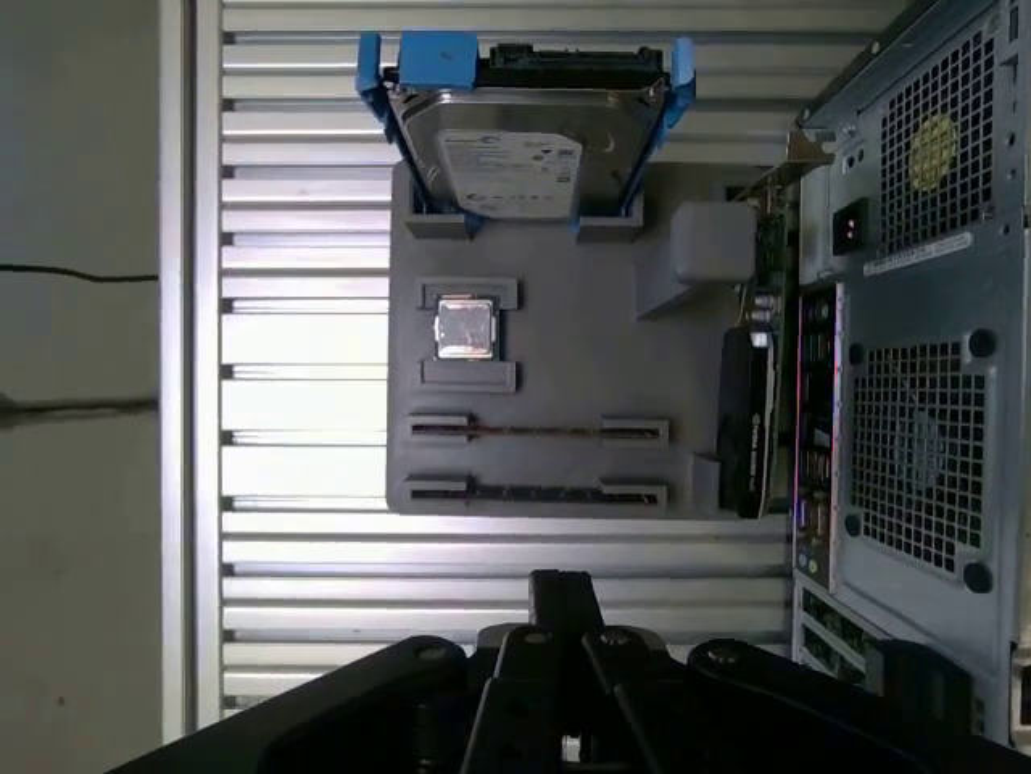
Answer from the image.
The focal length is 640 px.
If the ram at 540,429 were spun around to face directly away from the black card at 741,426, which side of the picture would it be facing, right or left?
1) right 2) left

2

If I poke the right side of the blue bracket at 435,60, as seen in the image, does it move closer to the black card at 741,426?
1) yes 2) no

2

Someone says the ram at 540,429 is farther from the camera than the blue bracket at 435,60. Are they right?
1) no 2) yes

2

